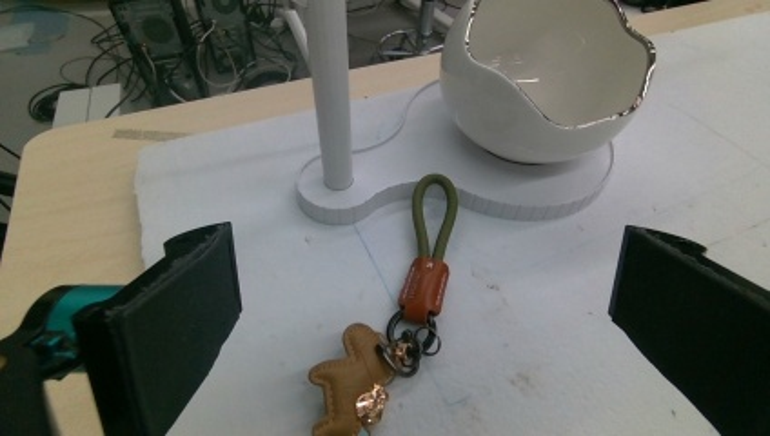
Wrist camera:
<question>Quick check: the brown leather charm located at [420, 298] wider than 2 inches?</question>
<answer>No.</answer>
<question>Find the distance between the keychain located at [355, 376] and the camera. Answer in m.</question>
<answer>0.187 metres.</answer>
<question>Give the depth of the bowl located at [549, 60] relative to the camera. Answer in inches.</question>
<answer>12.0 inches.</answer>
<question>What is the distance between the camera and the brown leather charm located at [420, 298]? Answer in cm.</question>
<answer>21.6 centimetres.</answer>
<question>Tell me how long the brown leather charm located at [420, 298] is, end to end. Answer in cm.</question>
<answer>3.8 centimetres.</answer>
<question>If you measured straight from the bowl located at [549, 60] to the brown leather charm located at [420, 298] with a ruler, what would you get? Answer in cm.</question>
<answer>21.8 centimetres.</answer>
